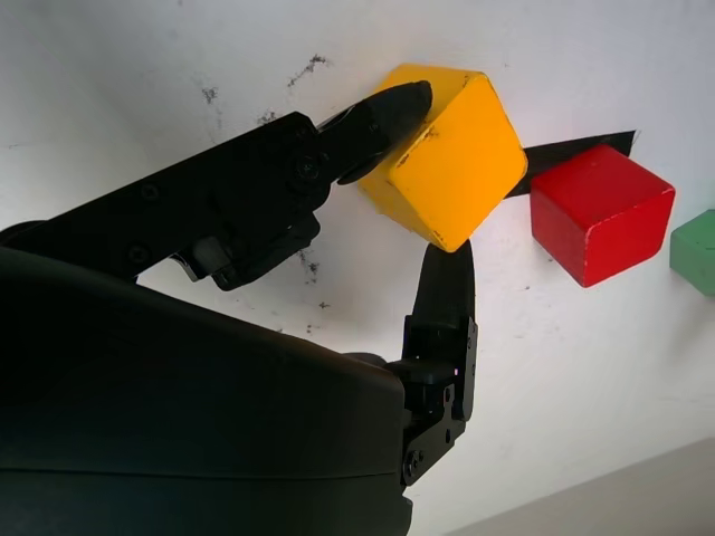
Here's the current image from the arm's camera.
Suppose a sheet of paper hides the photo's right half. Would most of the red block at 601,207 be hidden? yes
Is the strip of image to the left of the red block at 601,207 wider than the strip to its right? yes
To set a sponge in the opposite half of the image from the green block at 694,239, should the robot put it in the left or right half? left
